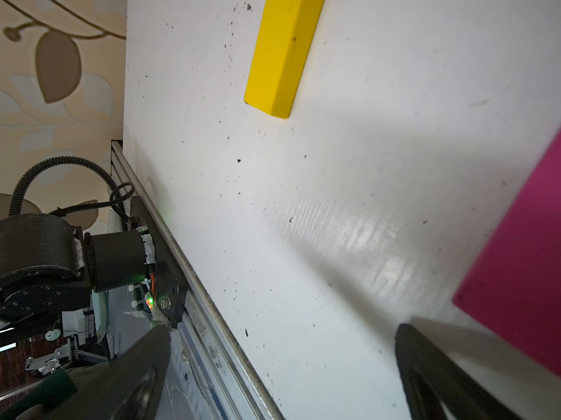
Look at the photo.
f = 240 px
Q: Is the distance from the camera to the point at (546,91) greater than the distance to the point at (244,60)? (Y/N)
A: N
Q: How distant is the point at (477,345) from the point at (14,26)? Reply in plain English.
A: approx 0.63 m
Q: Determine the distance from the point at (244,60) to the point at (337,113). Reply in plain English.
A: approx 0.08 m
